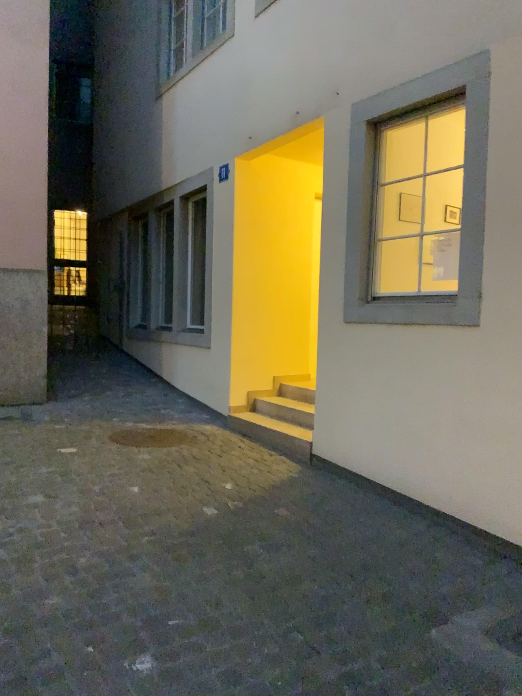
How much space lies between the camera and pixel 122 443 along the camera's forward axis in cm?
461

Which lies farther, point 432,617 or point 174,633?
point 432,617

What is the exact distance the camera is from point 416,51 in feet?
11.9

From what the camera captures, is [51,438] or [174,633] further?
[51,438]

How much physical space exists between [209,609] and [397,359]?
2.02 metres

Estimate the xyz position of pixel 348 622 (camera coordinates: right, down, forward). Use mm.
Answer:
(365, 1169, 2398)

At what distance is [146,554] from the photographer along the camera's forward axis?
2.81 meters

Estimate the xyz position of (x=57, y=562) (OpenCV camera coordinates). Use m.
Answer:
(-0.93, 1.02, 2.66)

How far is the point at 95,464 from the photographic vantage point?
13.1ft

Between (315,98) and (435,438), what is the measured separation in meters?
2.72

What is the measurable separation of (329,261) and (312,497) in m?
1.66

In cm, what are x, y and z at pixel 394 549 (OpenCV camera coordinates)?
(72, 111, 309)

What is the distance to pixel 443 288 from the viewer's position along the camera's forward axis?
11.9 feet

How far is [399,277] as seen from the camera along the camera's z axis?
442cm

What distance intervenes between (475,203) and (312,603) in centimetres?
230

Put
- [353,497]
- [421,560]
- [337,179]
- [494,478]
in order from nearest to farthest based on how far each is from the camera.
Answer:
1. [421,560]
2. [494,478]
3. [353,497]
4. [337,179]

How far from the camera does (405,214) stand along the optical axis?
4.57 meters

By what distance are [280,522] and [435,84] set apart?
277 centimetres

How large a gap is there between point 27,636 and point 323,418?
2.72 meters

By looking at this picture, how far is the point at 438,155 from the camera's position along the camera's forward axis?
4.82 meters

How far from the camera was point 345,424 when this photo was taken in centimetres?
419

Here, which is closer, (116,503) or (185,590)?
(185,590)

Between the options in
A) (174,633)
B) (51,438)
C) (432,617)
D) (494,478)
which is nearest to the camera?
(174,633)
